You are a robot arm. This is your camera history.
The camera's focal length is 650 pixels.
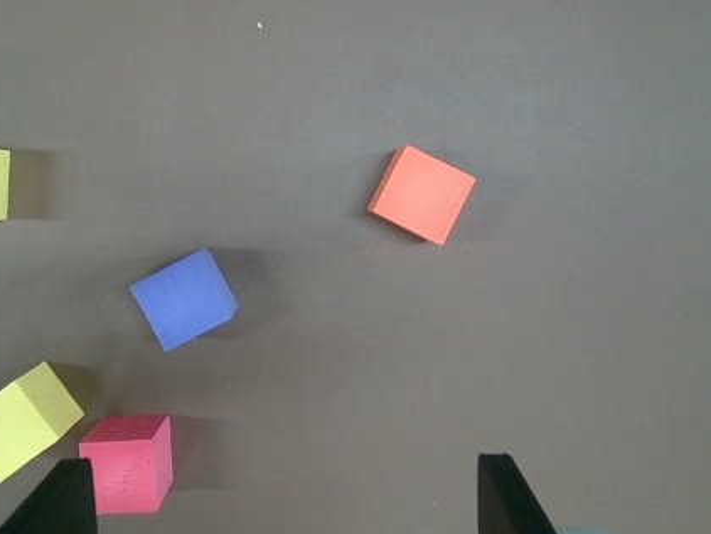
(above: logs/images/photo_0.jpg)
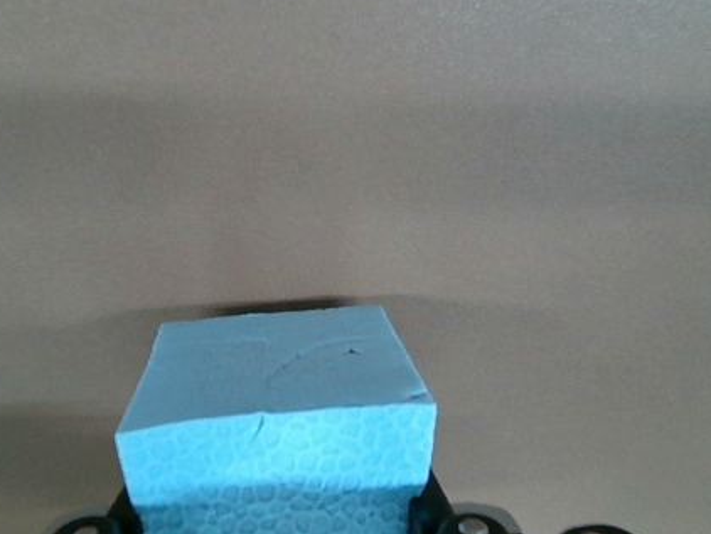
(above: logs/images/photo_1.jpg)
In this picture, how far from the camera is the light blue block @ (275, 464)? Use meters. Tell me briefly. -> 0.122 meters.
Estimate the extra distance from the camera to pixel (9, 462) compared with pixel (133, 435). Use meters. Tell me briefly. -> Approximately 0.082 meters.
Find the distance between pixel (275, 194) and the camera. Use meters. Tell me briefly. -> Somewhere near 0.183 meters.
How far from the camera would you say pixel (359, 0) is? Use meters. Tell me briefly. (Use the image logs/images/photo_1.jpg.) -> Depth: 0.169 meters.
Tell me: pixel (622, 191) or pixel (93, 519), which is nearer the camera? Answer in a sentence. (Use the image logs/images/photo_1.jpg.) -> Pixel (93, 519) is closest.
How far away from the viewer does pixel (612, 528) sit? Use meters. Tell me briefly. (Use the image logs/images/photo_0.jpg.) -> About 0.618 meters from the camera.
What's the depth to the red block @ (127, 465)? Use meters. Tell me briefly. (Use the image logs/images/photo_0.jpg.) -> 0.529 meters from the camera.
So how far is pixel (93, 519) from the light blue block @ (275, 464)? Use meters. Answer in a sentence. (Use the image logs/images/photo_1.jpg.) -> That's roughly 0.034 meters.
